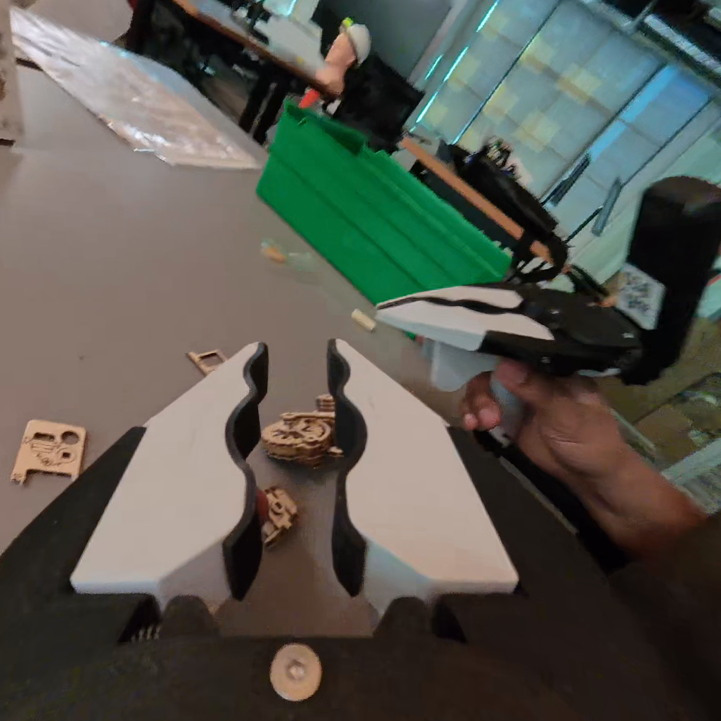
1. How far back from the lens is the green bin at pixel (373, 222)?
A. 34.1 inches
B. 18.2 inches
B
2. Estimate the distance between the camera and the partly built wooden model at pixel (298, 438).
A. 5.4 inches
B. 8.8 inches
B
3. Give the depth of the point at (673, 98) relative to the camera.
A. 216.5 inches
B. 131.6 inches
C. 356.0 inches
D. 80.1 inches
A
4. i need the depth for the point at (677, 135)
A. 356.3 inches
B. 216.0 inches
B
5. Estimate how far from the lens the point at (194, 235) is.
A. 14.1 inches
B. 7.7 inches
A
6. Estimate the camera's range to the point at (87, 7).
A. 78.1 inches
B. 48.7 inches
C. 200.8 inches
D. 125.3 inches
A
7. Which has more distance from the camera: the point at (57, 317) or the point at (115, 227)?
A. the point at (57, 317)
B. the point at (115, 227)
B
